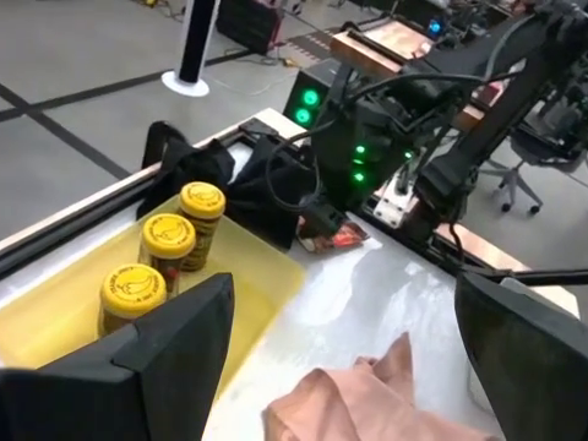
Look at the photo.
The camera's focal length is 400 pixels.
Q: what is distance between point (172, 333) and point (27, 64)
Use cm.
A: 280.2 cm
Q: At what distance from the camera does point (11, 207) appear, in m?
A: 1.559 m
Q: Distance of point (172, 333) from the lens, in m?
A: 0.069 m
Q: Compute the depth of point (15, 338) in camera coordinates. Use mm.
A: 354 mm
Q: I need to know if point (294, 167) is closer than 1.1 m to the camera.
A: yes
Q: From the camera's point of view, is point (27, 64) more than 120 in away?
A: no
